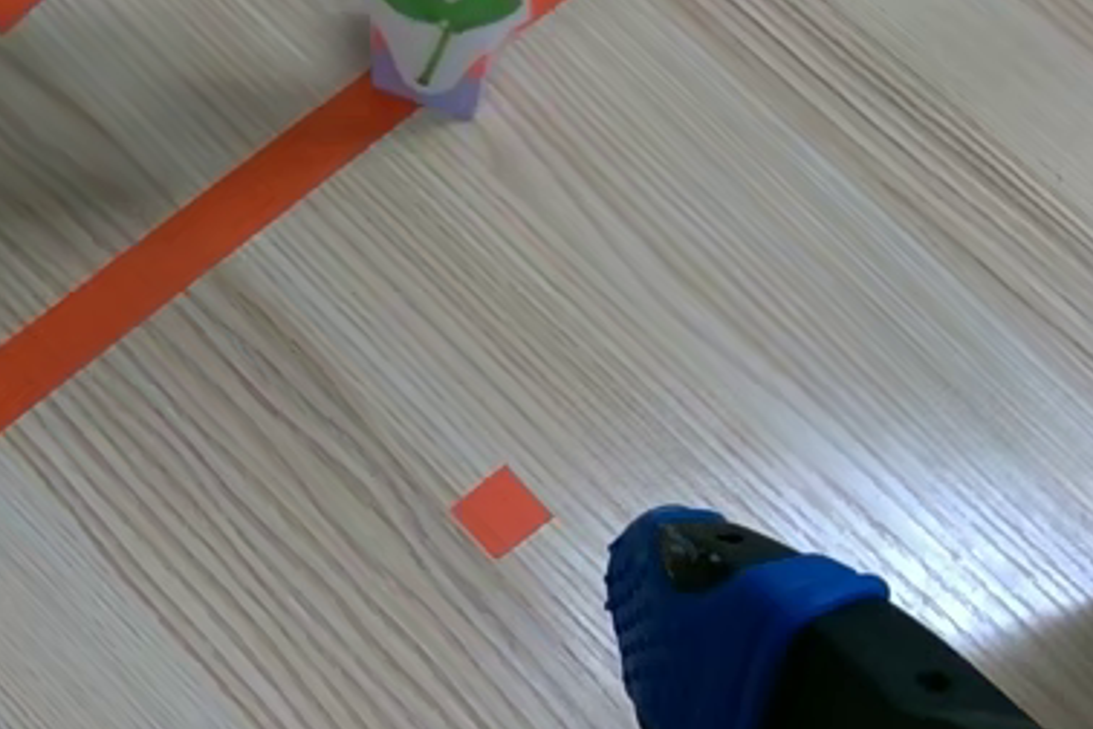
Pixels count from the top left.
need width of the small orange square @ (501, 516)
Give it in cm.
about 2 cm
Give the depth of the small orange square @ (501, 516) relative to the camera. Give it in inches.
about 12 in
